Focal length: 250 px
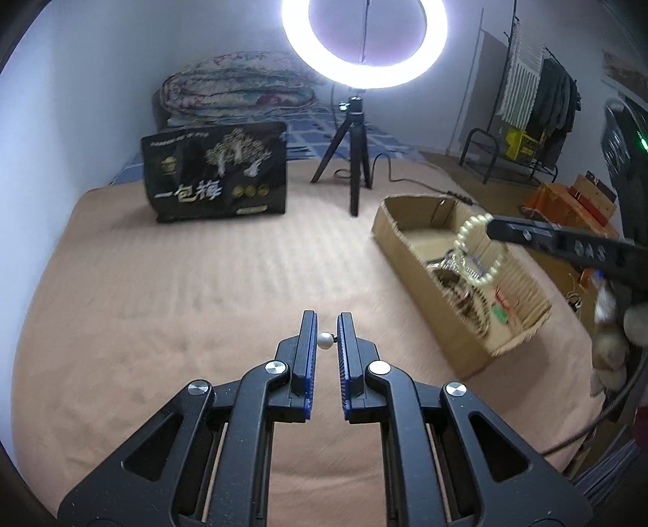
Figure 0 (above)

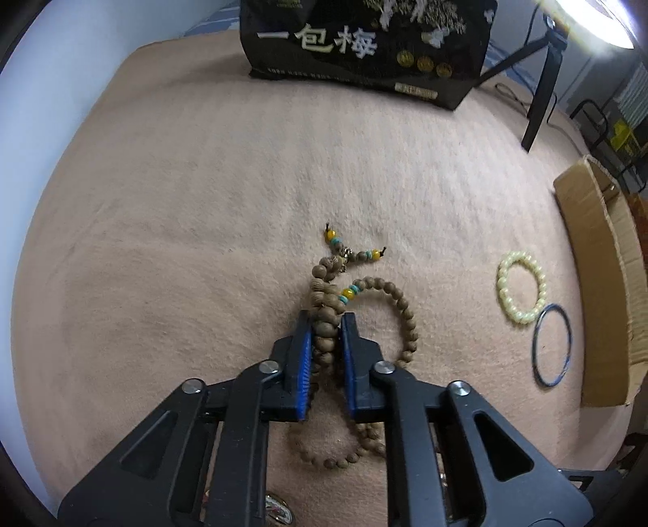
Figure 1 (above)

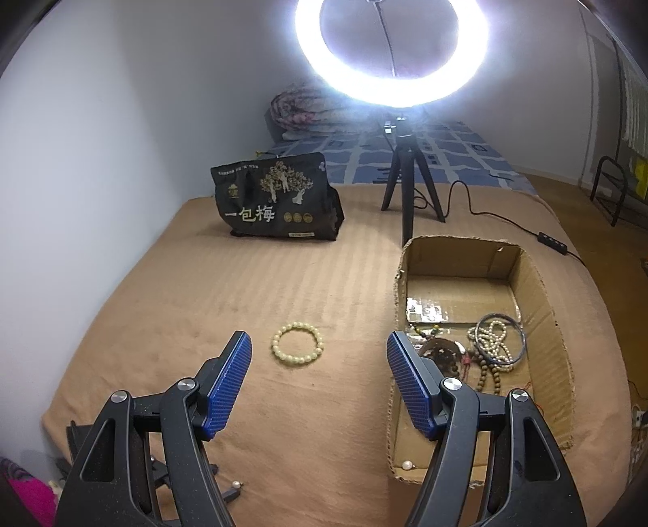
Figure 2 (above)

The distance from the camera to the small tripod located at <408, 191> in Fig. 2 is 14 in.
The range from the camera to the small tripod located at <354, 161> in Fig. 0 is 16 in.
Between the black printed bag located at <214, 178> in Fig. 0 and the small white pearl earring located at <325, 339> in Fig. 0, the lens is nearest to the small white pearl earring.
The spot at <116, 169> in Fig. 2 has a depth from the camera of 16 in.
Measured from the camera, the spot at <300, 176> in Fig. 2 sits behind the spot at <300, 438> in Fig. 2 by 7 in.
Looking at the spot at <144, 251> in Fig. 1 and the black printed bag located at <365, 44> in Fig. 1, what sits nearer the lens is the spot at <144, 251> in Fig. 1.
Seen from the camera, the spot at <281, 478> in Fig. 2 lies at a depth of 7 in.
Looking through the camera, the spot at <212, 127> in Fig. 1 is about 7 in away.
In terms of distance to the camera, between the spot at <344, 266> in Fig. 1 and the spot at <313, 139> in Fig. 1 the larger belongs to the spot at <313, 139> in Fig. 1.
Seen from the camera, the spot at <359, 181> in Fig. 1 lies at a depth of 6 in.
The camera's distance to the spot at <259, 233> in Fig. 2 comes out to 18 in.
